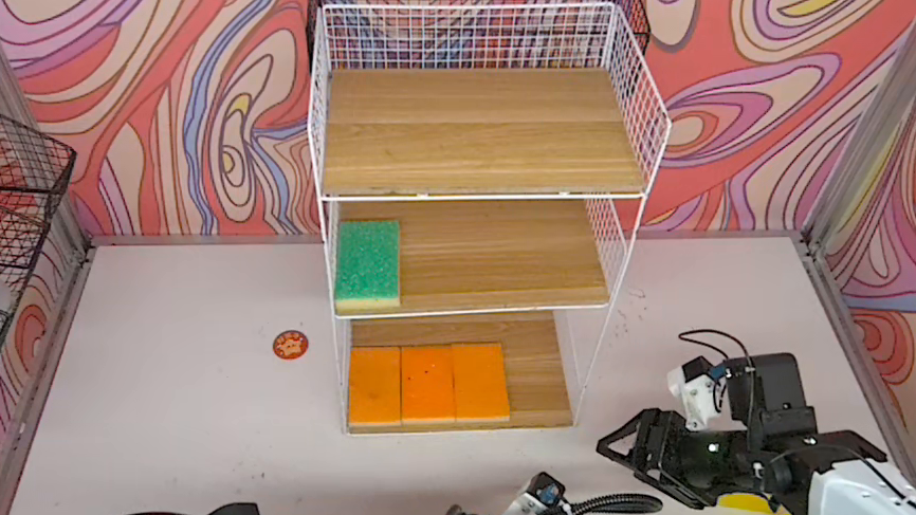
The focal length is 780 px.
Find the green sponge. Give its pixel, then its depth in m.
(368, 256), 0.846 m
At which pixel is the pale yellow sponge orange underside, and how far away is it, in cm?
(480, 390), 102.4 cm
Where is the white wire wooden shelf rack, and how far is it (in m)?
(511, 150), 0.740 m
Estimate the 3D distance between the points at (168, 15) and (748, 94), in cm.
79.8
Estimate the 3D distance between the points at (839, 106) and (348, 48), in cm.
70.7
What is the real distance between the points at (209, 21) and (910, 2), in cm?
90.2
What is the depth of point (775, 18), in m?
1.021
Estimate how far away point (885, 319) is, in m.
1.123
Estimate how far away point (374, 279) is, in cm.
82.5
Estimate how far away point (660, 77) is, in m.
1.059
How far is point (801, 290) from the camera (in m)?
1.192
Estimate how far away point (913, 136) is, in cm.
106.3
